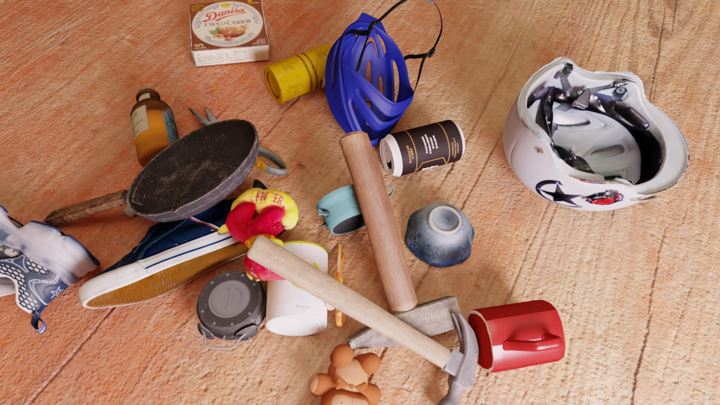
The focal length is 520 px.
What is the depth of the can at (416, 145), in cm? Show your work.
Edge pixels: (380, 159), (464, 138)
Actual span parallel to the image plane ≈ 14.4 cm
Apparent span = sqrt((464 - 380)^2 + (159 - 138)^2) = 87 px
Depth = focal length * actual span / apparent span = 520 * 14.4 / 87 = 86.1 cm
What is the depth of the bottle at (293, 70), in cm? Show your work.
Edge pixels: (263, 71), (332, 45)
Actual span parallel to the image plane ≈ 13.5 cm
Apparent span = sqrt((332 - 263)^2 + (71 - 45)^2) = 74 px
Depth = focal length * actual span / apparent span = 520 * 13.5 / 74 = 94.9 cm
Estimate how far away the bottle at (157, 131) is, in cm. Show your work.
Edge pixels: (141, 89), (154, 157)
Actual span parallel to the image plane ≈ 11.4 cm
Apparent span = sqrt((154 - 141)^2 + (157 - 89)^2) = 69 px
Depth = focal length * actual span / apparent span = 520 * 11.4 / 69 = 85.9 cm
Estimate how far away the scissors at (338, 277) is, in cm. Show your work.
Edge pixels: (340, 243), (340, 327)
Actual span parallel to the image plane ≈ 11.6 cm
Apparent span = 327 - 243 = 84 px
Depth = focal length * actual span / apparent span = 520 * 11.6 / 84 = 71.8 cm
